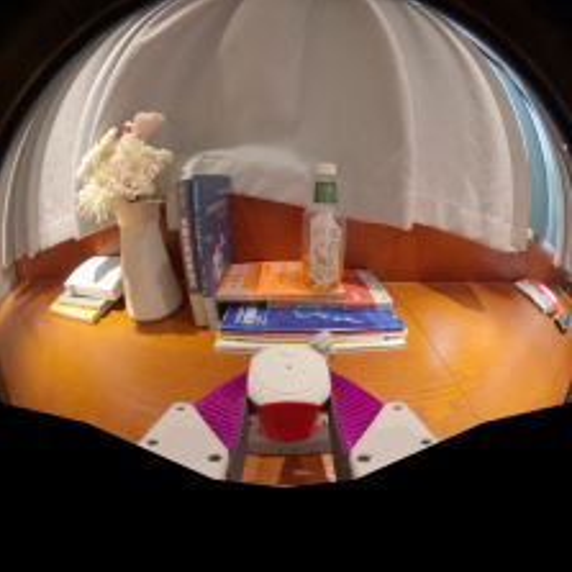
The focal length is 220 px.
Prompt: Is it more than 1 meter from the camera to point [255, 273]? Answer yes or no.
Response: No.

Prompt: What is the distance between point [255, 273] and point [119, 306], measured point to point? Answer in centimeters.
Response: roughly 33.3 centimeters

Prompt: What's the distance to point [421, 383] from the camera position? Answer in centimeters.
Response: Its depth is about 24.0 centimeters.

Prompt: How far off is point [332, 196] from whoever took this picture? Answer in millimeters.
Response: 307 millimeters from the camera.

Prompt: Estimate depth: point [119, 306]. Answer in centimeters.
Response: That's 40.9 centimeters.

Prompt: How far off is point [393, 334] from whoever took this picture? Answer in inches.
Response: It's roughly 12.4 inches from the lens.

